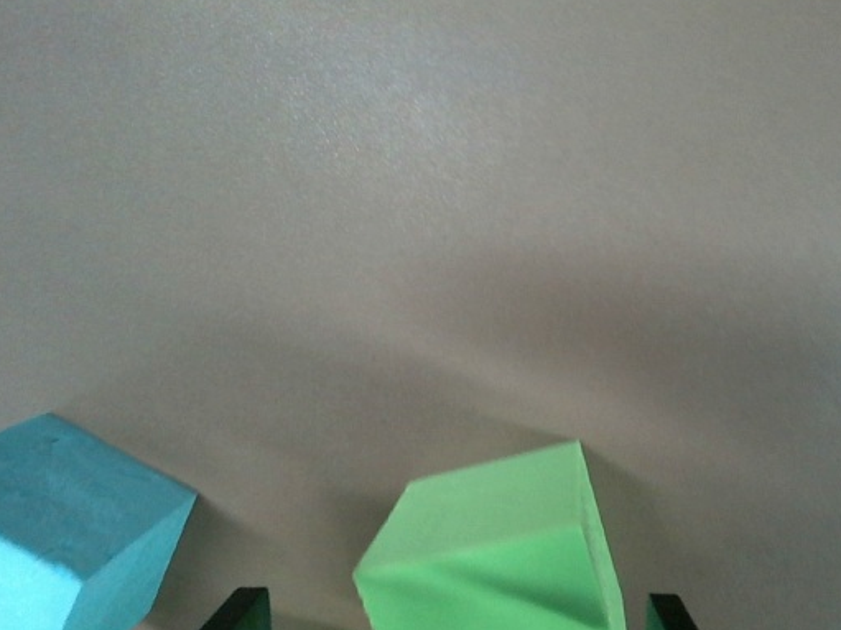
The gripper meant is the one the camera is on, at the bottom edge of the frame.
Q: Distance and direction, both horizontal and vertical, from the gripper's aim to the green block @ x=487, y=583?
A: 8 mm right, 13 mm up.
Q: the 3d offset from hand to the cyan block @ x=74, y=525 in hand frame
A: 117 mm left, 17 mm up, 27 mm forward.
